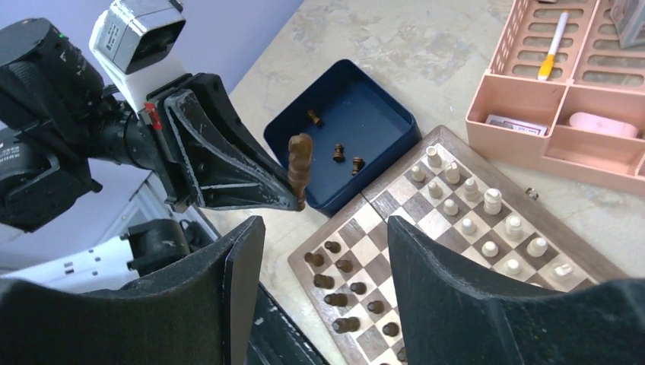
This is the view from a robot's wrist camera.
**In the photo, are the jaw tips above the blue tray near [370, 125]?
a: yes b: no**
b

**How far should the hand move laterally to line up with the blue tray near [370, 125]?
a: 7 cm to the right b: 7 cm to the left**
a

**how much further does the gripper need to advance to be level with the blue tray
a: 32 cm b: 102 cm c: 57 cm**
a

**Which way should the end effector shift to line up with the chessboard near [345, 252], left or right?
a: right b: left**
a

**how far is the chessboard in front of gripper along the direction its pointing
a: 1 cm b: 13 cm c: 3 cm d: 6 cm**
b

